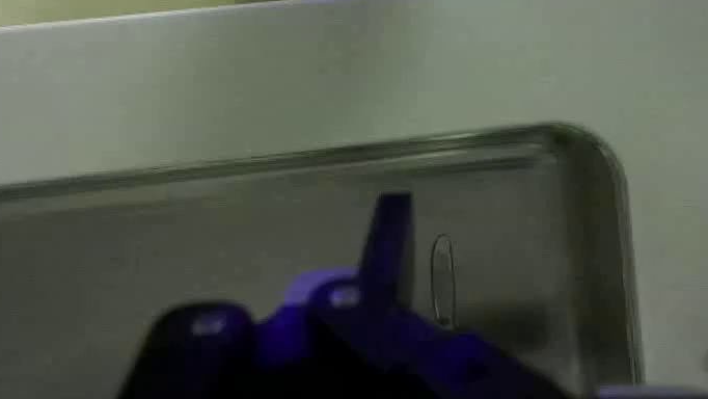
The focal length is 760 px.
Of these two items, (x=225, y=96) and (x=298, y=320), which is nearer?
(x=298, y=320)

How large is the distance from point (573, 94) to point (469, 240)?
16.4cm

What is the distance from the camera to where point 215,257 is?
2.125ft

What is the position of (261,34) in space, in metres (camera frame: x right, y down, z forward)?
(-0.062, -0.112, 0.527)

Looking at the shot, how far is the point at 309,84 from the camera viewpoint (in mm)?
531

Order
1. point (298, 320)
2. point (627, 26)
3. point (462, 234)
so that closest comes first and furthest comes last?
point (298, 320) → point (627, 26) → point (462, 234)

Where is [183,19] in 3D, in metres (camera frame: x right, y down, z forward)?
(-0.113, -0.122, 0.529)

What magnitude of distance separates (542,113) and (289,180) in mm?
211

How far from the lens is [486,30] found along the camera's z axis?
52.0cm

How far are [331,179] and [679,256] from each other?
27.4 cm

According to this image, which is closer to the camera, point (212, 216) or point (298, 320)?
point (298, 320)

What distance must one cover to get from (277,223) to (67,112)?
0.590 feet

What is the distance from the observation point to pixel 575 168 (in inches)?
22.30

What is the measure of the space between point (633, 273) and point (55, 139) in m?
0.412

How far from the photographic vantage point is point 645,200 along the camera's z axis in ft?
1.745

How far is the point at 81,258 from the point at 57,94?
0.154m

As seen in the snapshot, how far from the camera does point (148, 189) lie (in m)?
0.625

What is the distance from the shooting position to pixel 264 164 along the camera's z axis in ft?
1.828

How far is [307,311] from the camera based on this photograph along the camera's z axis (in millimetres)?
118

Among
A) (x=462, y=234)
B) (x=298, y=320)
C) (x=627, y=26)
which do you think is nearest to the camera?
(x=298, y=320)

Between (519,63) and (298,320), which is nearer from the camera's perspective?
(298,320)

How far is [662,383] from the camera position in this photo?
55.0 cm

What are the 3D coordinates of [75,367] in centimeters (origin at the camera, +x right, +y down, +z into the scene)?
(-21.4, 13.0, 65.3)
